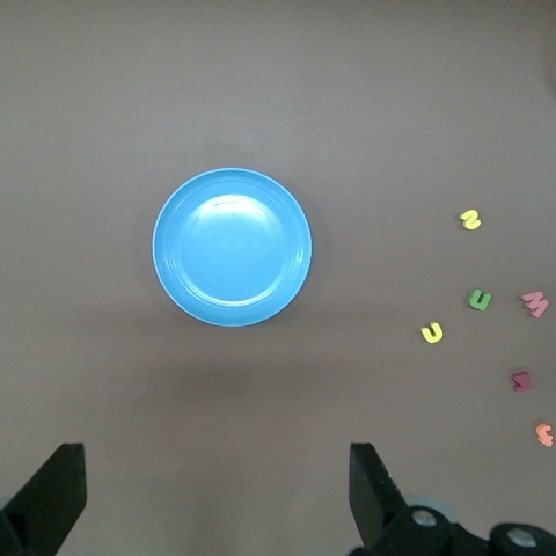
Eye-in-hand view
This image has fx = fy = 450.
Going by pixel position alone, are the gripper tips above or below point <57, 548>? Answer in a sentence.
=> The gripper tips appear above point <57, 548> in the camera image.
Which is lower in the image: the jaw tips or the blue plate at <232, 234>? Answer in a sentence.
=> In the image, the jaw tips appear lower than the blue plate at <232, 234>.
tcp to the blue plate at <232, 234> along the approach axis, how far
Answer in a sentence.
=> The along-axis distance from the fingertips to the blue plate at <232, 234> works out to 0.419 m.
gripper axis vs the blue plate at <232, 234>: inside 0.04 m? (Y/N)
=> N
